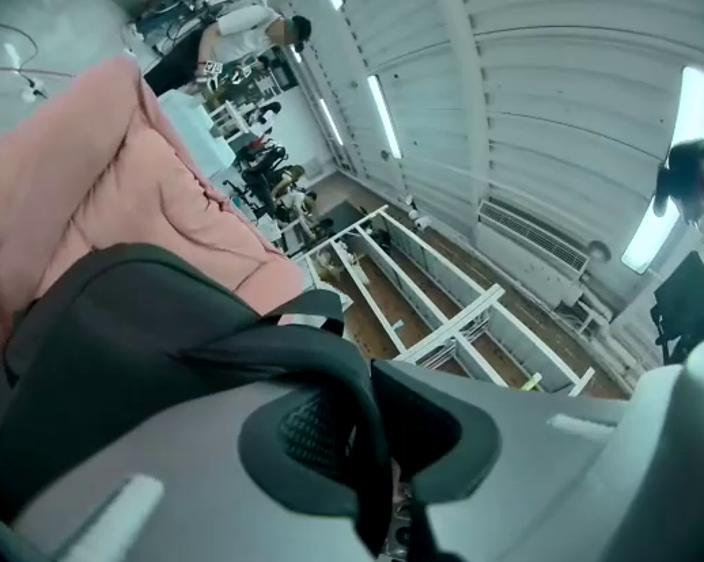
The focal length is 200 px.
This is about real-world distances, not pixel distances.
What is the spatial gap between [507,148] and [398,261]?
6.693 ft

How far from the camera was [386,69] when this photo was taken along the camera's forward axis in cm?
201.4

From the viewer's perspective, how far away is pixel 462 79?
1.17 meters

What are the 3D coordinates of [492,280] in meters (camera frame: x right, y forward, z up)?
(1.778, 2.294, -0.022)

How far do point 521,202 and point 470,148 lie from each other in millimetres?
810

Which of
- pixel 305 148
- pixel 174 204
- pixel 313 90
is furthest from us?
pixel 305 148

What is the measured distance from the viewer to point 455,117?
175.4cm

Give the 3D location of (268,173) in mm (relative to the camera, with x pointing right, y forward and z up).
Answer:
(-1405, 3001, 1765)

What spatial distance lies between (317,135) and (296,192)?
6.987ft

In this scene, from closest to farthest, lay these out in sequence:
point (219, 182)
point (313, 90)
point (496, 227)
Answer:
point (496, 227) → point (219, 182) → point (313, 90)

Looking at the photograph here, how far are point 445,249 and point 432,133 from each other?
1.68 meters

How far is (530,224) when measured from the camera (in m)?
1.59

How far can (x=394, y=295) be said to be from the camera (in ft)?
9.05

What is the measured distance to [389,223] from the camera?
2.83 metres

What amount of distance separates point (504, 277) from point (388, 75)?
126.72 inches

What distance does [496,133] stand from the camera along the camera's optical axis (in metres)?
1.46

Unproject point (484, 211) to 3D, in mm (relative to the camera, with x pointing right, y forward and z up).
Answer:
(1515, 2001, 777)

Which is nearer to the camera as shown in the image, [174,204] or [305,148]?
[174,204]

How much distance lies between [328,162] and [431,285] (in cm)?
425.0

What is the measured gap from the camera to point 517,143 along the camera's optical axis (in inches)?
52.63

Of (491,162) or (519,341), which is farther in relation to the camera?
(491,162)

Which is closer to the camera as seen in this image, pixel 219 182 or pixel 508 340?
pixel 508 340

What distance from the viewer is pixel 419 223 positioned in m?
2.58
